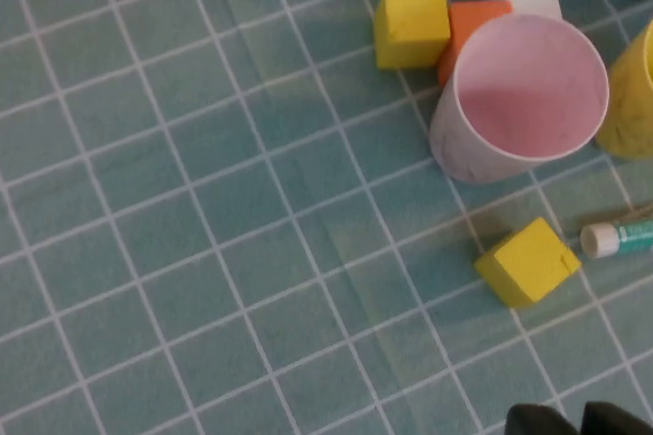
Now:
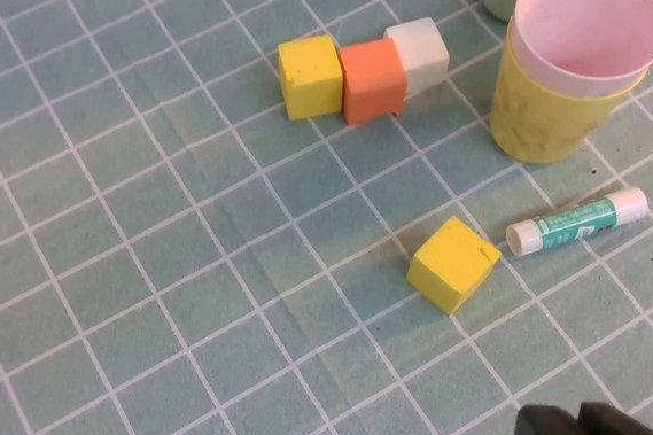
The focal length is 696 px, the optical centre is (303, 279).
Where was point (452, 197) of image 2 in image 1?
[533, 183]
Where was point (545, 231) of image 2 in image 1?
[623, 238]
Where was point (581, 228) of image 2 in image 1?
out of view
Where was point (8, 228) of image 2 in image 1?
[63, 150]
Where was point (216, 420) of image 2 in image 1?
[267, 386]
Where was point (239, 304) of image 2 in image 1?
[300, 269]
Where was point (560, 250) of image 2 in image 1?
[631, 257]
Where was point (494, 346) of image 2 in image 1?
[548, 344]
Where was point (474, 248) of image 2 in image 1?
[555, 256]
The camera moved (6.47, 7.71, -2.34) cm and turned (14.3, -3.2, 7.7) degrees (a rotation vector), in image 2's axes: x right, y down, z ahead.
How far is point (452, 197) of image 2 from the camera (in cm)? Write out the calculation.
In image 1: (533, 183)
Lens distortion: small
Without the rotation = (533, 183) rotated by (-14.3, 3.2, -7.7) degrees = (571, 324)
Disparity in y = 324 - 197 = 127 px
Pixels from centre = 324 - 279 = 45 px
Depth = (focal length × move down - pixels from centre × move ahead) / disparity = (696 × 7.71 - 45 × (-2.34)) / 127 = (5366.16 - (-105.3)) / 127 = 5471.46 / 127 = 43.1 cm
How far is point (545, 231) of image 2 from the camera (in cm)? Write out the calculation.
In image 1: (623, 238)
Lens distortion: small
Without the rotation = (623, 238) rotated by (-14.3, 3.2, -7.7) degrees = (678, 367)
Disparity in y = 367 - 231 = 136 px
Pixels from centre = 367 - 279 = 88 px
Depth = (focal length × move down - pixels from centre × move ahead) / disparity = (696 × 7.71 - 88 × (-2.34)) / 136 = (5366.16 - (-205.92)) / 136 = 5572.08 / 136 = 41.0 cm
